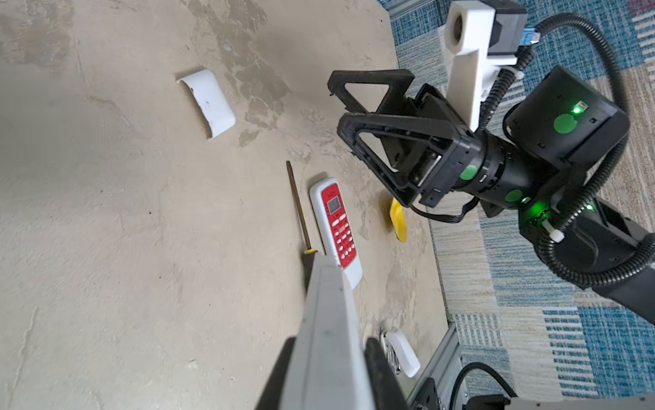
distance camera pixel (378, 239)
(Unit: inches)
about 21.9 in
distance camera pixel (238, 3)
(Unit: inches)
about 14.0 in
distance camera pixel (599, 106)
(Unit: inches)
about 10.0 in
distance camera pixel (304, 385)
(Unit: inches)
about 2.6 in
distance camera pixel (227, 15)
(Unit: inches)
about 13.4 in
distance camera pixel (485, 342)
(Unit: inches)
about 30.9 in
